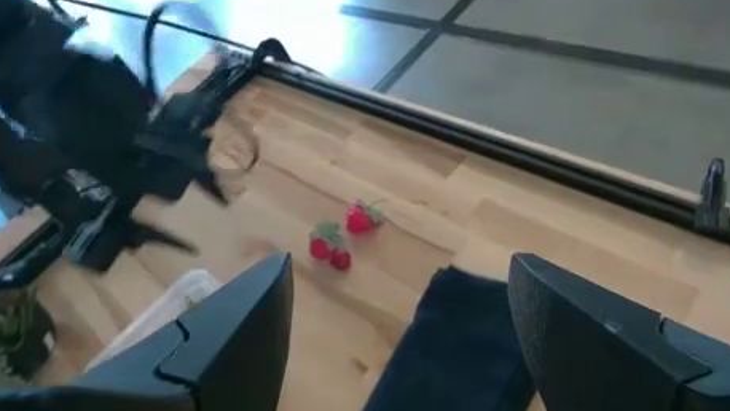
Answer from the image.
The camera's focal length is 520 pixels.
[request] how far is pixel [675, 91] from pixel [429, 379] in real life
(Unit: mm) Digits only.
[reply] 1630
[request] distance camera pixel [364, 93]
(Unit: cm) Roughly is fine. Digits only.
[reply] 75
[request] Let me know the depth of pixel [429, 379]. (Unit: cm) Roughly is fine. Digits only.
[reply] 47
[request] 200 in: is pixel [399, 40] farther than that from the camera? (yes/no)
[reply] No.
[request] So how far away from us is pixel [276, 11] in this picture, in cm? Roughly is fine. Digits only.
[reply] 298
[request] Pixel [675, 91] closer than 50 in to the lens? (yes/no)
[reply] No.
